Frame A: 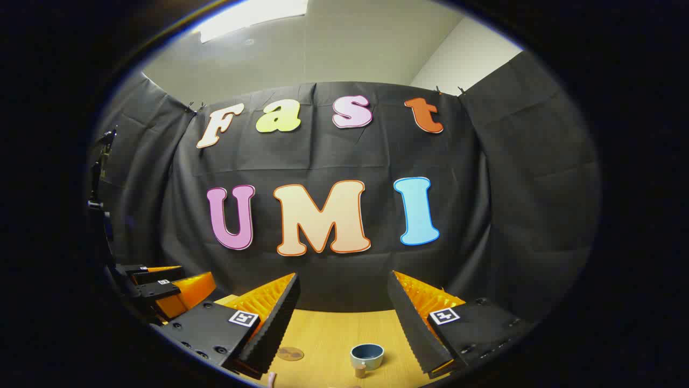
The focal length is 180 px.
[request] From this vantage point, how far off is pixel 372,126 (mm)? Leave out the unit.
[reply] 729
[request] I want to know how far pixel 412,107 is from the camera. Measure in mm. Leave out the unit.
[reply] 766
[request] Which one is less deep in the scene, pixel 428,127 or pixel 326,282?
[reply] pixel 326,282
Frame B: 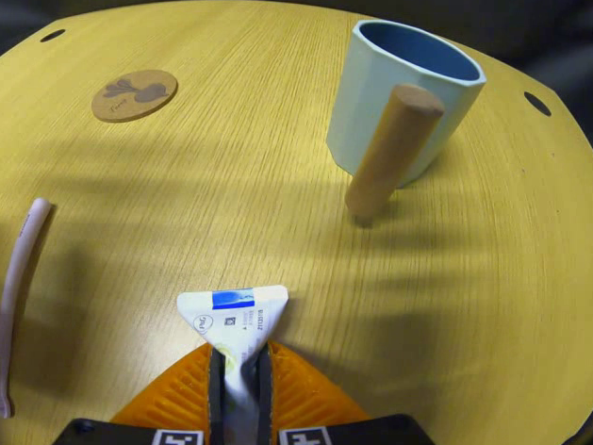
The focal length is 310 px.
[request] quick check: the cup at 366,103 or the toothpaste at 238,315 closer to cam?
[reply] toothpaste
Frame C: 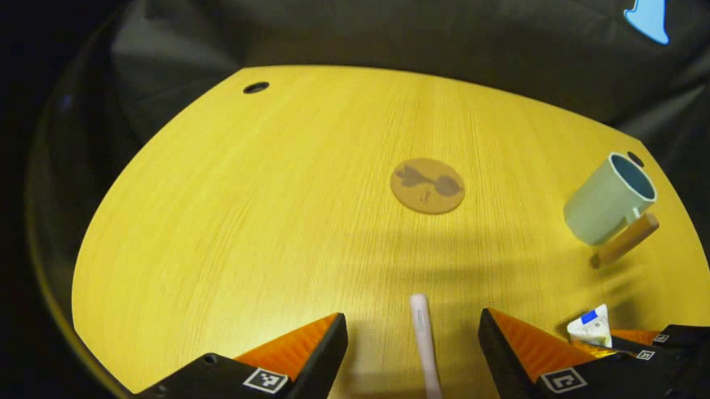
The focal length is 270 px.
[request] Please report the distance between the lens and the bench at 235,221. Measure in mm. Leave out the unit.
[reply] 252
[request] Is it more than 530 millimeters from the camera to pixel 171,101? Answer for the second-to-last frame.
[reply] no
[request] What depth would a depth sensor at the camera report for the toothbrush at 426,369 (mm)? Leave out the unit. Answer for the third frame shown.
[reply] 152
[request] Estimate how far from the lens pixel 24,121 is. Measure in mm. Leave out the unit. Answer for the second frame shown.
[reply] 203
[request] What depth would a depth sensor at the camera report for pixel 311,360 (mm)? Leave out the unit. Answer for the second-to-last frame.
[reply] 144
